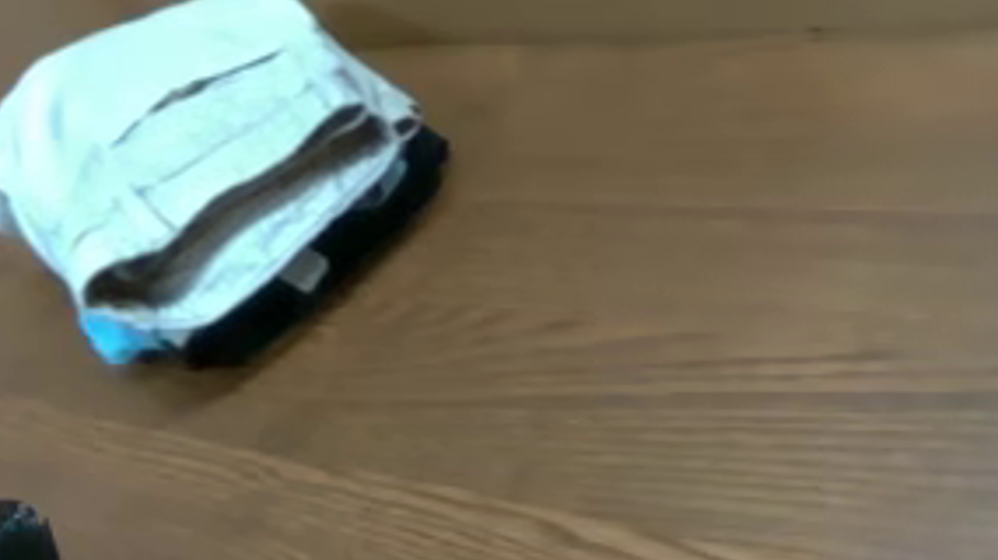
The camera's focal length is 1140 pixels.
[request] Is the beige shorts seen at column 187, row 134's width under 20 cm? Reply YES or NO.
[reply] NO
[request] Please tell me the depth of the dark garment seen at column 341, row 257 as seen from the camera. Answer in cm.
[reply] Roughly 77.7 cm.
